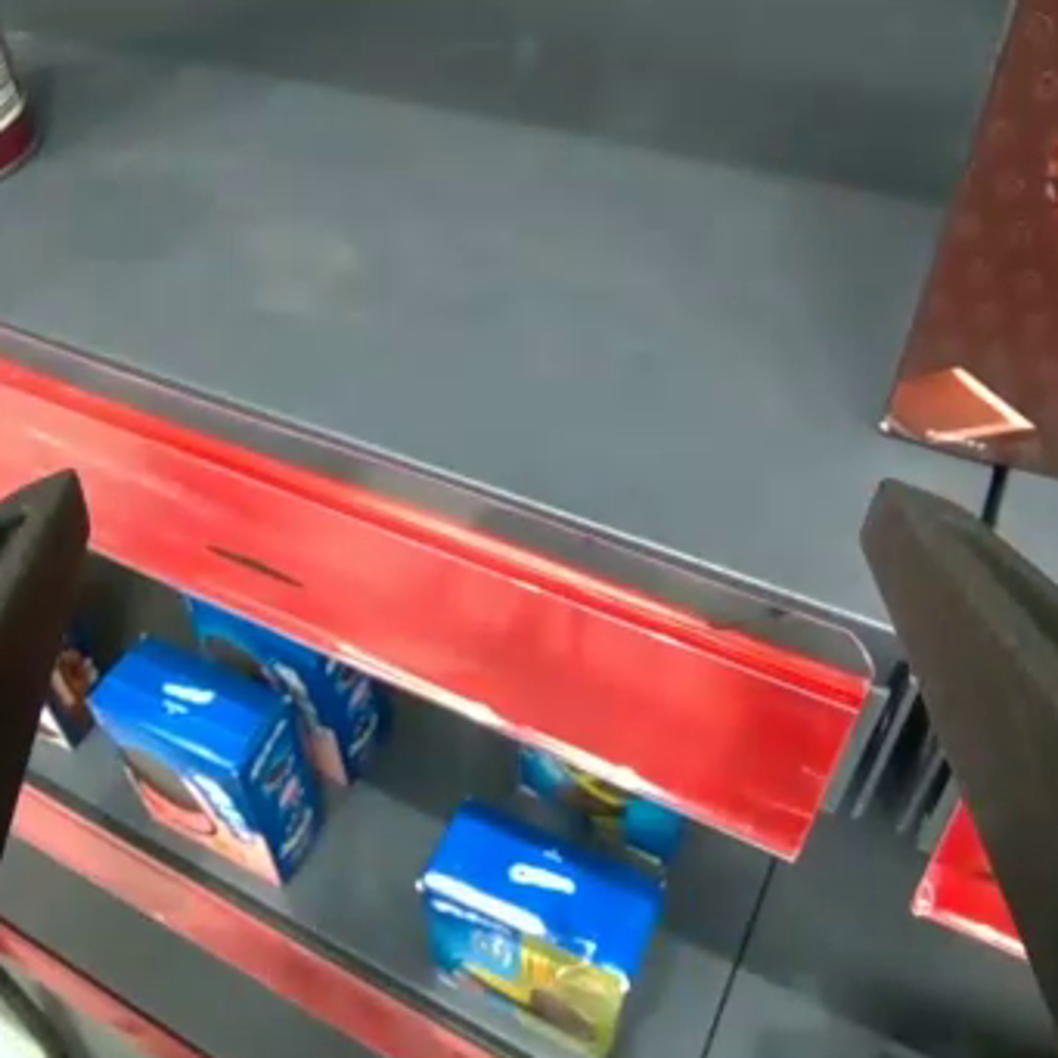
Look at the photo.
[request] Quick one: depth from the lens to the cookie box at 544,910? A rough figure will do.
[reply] 0.43 meters
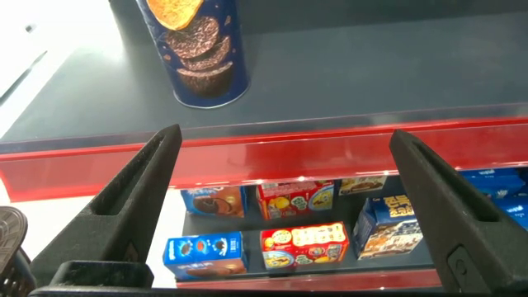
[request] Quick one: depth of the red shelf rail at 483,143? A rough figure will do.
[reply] 0.20 meters
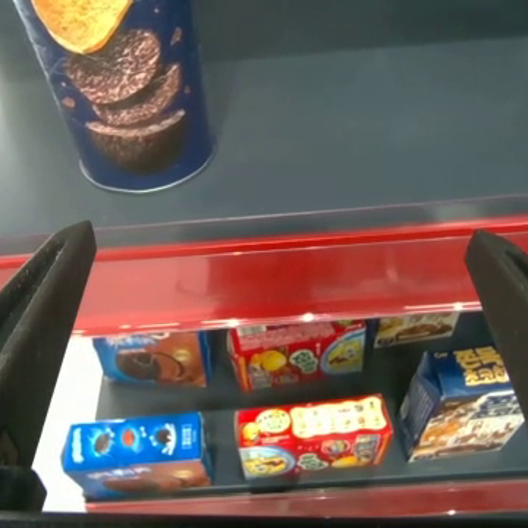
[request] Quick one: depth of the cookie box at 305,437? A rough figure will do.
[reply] 0.45 meters
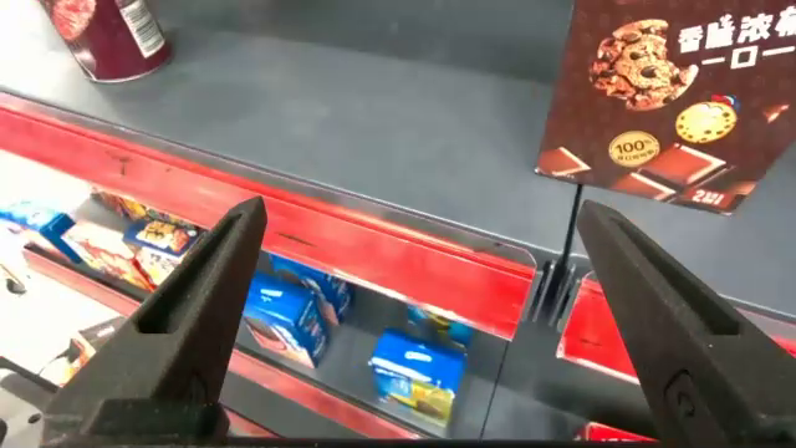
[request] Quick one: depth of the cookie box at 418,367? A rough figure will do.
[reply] 0.44 meters
